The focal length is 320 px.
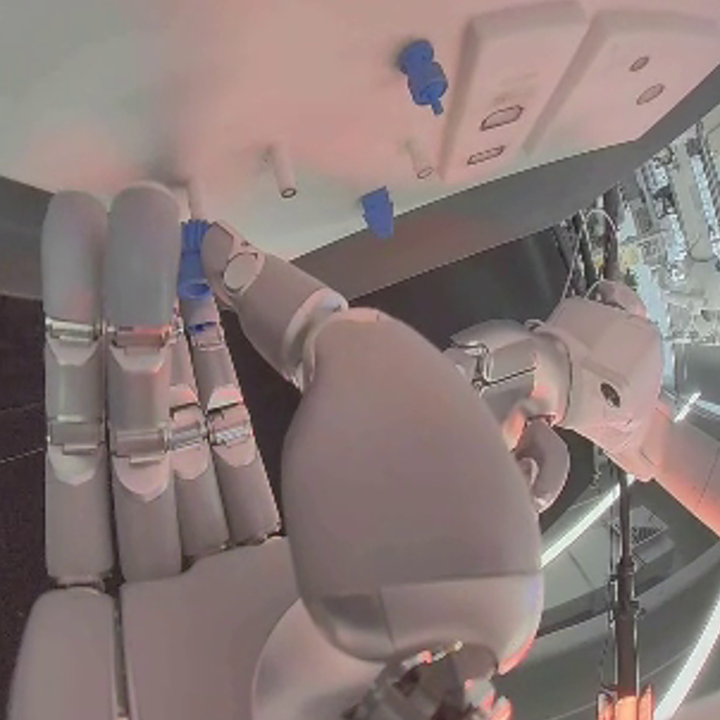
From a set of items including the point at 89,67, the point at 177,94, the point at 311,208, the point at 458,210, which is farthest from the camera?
the point at 458,210

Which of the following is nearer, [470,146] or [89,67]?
[89,67]

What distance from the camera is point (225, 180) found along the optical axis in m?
0.130

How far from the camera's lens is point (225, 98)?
8.7 cm

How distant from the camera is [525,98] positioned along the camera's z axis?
133 mm

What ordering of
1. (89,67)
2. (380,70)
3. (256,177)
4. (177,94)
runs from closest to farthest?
(89,67), (177,94), (380,70), (256,177)

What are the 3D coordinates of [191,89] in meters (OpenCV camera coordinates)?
(-0.049, -0.069, 0.076)

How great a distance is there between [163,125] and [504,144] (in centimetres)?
18.5

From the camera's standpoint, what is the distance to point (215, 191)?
0.135 metres

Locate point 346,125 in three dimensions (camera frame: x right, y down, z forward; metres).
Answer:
(-0.003, -0.083, 0.129)

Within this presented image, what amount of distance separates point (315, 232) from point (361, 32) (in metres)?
0.162

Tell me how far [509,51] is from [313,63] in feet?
0.252

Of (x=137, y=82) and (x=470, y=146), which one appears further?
(x=470, y=146)

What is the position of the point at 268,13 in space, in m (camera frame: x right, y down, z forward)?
(-0.021, -0.076, 0.065)

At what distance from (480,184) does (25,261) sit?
1.077 ft

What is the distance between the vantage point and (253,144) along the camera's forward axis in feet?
0.380

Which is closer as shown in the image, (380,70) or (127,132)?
(127,132)

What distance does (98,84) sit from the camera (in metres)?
0.055

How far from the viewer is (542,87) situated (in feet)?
0.416

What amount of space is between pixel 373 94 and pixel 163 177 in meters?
0.091

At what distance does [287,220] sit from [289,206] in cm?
1.8

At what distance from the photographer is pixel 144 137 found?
82 mm

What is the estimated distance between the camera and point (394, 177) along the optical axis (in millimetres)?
197
